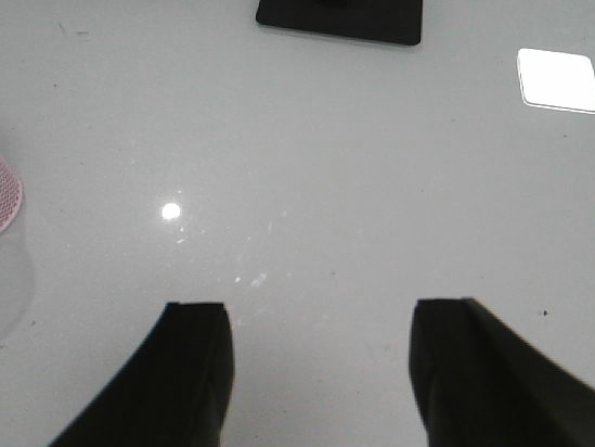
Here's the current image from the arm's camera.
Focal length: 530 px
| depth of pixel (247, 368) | 34.9 cm. |
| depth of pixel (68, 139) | 43.5 cm. |
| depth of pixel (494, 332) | 9.6 cm. |
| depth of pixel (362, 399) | 34.3 cm. |
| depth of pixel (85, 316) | 36.2 cm. |
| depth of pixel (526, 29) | 53.4 cm. |
